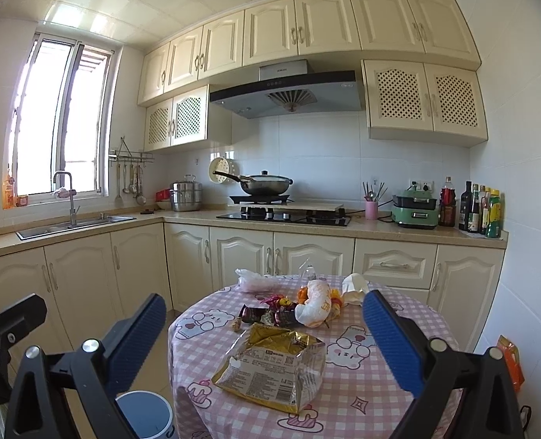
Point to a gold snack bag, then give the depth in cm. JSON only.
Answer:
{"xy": [273, 367], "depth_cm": 29.5}

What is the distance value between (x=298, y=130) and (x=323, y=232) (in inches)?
36.12

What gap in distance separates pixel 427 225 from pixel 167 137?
1959 millimetres

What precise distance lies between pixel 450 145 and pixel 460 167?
0.539 ft

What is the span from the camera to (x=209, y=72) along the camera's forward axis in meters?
1.434

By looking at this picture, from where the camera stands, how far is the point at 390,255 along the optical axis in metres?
1.004

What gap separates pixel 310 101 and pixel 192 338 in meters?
1.488

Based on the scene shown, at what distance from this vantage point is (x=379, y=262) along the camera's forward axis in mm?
1029

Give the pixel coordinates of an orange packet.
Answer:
(511, 360)

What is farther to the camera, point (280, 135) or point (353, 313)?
point (280, 135)

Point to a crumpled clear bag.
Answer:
(253, 280)

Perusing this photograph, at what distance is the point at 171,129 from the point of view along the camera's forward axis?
1.772 metres

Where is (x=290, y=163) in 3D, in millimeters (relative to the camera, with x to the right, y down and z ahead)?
(151, -408, 1737)

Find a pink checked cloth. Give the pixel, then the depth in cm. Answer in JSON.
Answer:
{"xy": [359, 414], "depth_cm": 21.5}

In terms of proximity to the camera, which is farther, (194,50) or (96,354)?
(194,50)

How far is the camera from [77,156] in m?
1.454

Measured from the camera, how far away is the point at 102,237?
1091mm

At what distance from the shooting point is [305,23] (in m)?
1.118

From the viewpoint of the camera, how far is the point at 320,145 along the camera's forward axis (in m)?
1.636

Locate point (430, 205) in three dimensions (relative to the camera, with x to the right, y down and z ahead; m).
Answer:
(0.796, -0.077, 1.009)

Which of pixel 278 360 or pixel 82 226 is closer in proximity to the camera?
pixel 278 360
